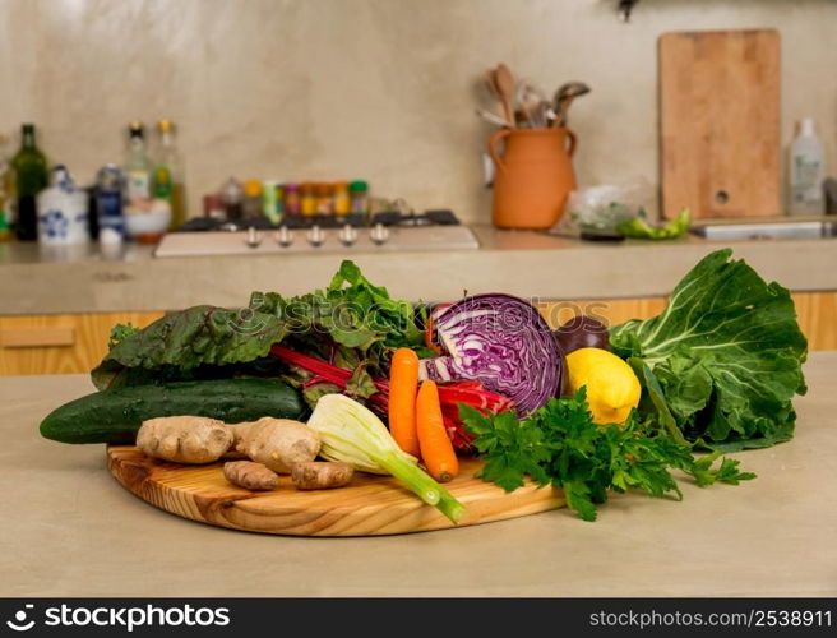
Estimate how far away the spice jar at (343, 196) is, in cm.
340.2
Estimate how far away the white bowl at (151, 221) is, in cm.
326.2
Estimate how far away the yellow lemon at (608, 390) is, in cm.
124.5
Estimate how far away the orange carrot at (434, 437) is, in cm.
115.6
